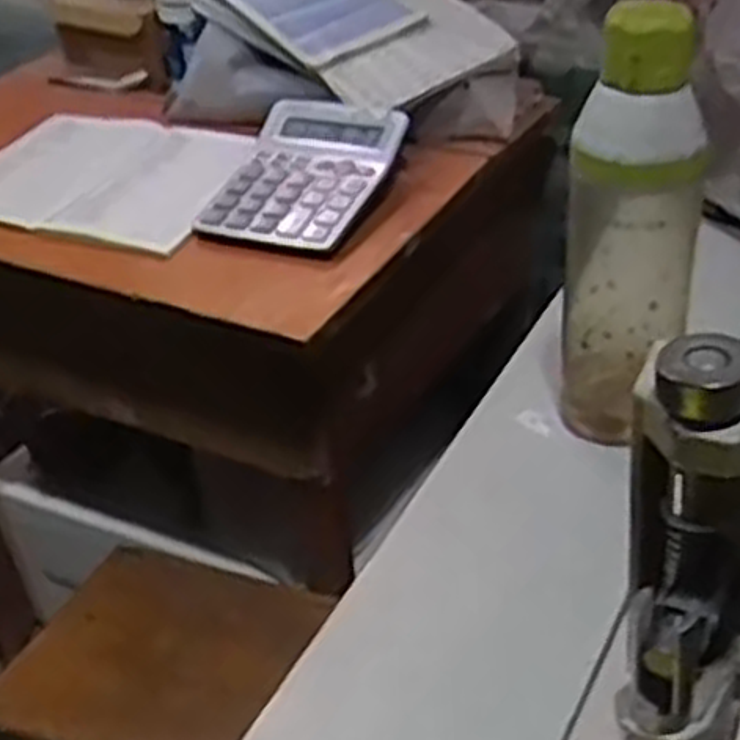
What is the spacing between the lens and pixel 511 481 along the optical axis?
0.68 m

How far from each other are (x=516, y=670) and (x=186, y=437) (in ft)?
1.84

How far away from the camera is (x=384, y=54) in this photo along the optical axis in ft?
3.55

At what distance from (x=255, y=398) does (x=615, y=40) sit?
0.43 metres

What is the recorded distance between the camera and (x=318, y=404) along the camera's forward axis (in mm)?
891

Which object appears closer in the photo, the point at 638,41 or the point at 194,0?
the point at 638,41

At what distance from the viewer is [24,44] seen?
5.143ft

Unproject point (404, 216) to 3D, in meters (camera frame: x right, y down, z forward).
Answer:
(0.029, -0.126, 0.954)

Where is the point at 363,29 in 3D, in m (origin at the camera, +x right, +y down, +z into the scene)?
(-0.005, -0.318, 1.102)

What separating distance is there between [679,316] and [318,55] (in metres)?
0.51

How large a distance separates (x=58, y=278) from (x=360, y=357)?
566 mm

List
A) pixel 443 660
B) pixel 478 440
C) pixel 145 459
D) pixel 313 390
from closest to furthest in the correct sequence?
pixel 443 660 → pixel 478 440 → pixel 313 390 → pixel 145 459

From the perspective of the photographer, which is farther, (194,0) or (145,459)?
(145,459)

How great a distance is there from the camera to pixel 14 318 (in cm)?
102.1

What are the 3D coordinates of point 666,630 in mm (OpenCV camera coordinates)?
(79, 69, 291)

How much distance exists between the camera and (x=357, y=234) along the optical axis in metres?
0.94

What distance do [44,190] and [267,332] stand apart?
34.8 cm

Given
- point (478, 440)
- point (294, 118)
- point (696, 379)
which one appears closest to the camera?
point (696, 379)

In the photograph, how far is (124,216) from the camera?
99.1 centimetres

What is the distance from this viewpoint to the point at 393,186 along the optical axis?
3.252ft

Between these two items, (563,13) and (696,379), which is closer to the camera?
(696,379)

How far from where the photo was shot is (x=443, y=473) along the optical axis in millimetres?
665

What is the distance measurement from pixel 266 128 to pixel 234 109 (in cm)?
7.5
